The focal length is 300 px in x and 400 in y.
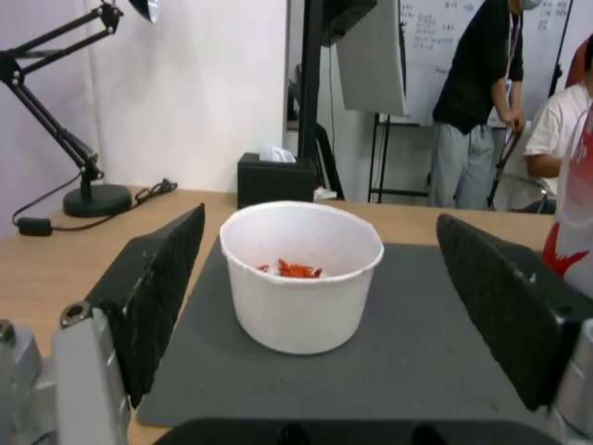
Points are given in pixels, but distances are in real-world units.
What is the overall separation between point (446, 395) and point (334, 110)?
9.101ft

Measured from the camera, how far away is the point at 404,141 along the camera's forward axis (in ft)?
9.758

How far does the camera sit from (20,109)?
0.798 m

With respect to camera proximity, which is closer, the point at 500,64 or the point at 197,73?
the point at 197,73

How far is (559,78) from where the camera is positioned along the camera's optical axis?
2.728m

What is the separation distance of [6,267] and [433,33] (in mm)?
3017

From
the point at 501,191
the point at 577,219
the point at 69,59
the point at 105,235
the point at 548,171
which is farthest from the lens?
the point at 501,191

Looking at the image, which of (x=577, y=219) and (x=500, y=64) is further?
(x=500, y=64)

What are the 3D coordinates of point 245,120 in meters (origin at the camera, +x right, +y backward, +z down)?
(-0.145, -0.851, -0.217)

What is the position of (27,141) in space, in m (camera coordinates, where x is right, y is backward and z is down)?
(-0.744, -0.818, -0.169)

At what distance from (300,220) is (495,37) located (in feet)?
6.644

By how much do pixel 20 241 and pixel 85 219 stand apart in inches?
4.73

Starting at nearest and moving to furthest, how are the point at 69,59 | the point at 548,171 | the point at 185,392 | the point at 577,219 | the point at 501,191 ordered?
1. the point at 185,392
2. the point at 577,219
3. the point at 69,59
4. the point at 548,171
5. the point at 501,191

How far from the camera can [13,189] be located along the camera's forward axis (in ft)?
2.787

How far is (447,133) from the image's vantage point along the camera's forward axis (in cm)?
207.9

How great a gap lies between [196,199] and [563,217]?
2.603 feet

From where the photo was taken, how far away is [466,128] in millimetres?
2054

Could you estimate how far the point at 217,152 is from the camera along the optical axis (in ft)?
2.854

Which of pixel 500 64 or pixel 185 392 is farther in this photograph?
pixel 500 64

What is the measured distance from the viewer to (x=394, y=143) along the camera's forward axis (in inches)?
117.39

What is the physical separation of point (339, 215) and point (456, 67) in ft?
6.627

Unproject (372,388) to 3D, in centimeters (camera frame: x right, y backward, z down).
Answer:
(8.7, -34.4, 14.3)

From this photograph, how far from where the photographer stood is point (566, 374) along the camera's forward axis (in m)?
0.078
